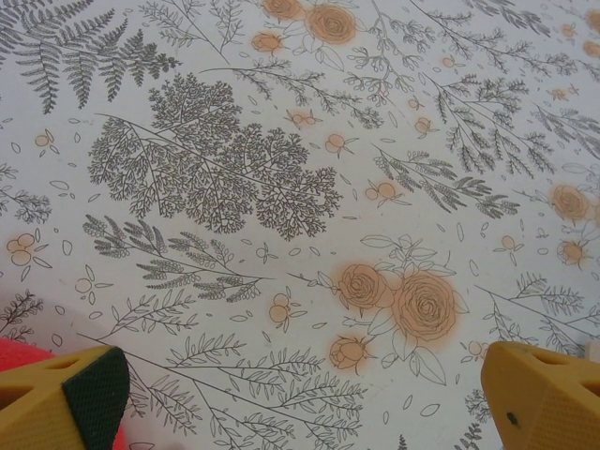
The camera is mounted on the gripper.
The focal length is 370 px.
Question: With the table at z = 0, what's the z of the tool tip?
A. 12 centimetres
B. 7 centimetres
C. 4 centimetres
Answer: A

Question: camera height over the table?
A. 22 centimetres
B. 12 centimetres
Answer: A

